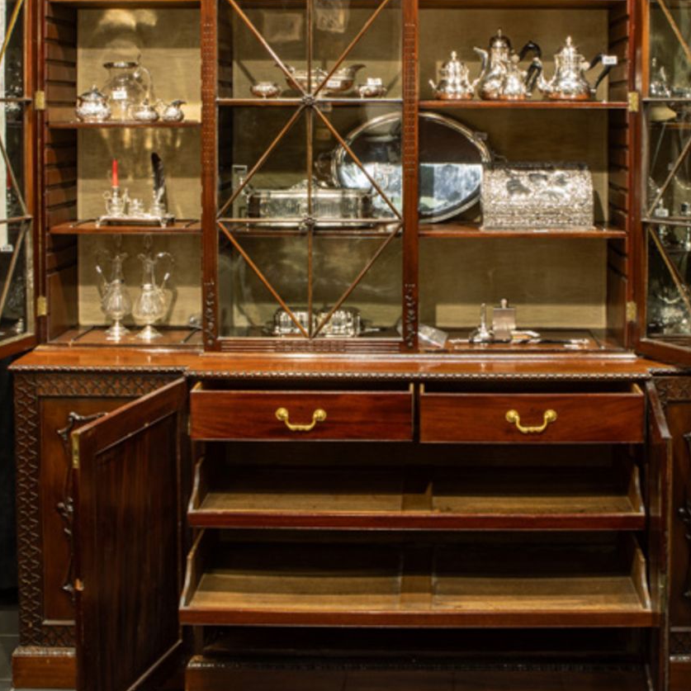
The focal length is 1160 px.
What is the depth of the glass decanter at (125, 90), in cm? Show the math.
Endpoints: (127, 60), (127, 120)
Actual span: about 19.7 cm
Span in pixels = 120 - 60 = 60 px
Distance = focal length * actual span / span in pixels = 1160 * 19.7 / 60 = 380.9 cm
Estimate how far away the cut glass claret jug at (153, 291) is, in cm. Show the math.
Endpoints: (160, 251), (147, 342)
Actual span: about 29.7 cm
Span in pixels = sqrt((160 - 147)^2 + (342 - 251)^2) = 92 px
Distance = focal length * actual span / span in pixels = 1160 * 29.7 / 92 = 374.5 cm
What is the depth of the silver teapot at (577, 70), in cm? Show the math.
Endpoints: (573, 38), (541, 93)
Actual span: about 19.3 cm
Span in pixels = sqrt((573 - 541)^2 + (93 - 38)^2) = 64 px
Distance = focal length * actual span / span in pixels = 1160 * 19.3 / 64 = 349.8 cm
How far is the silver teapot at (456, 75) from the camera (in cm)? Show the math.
Endpoints: (454, 50), (454, 100)
Actual span: about 15.6 cm
Span in pixels = 100 - 50 = 50 px
Distance = focal length * actual span / span in pixels = 1160 * 15.6 / 50 = 361.9 cm
